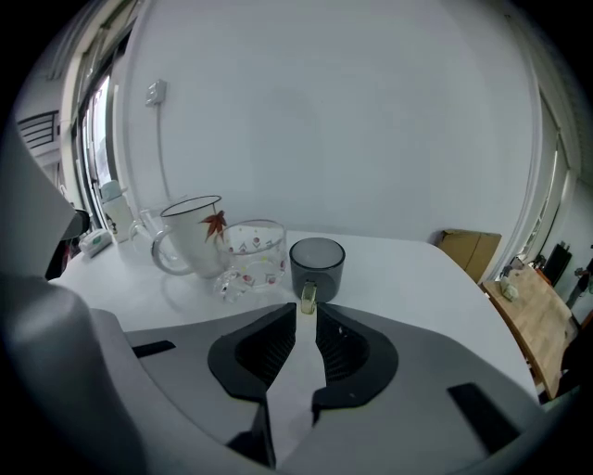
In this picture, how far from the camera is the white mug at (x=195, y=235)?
Close to 5.1 inches.
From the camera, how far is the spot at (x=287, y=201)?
That's 15.9 inches.
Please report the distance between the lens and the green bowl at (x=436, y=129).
I can't spot any green bowl.
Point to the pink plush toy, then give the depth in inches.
This image doesn't seem to have a pink plush toy in it.
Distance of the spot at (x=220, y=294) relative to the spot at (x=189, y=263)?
Approximately 2.2 inches.
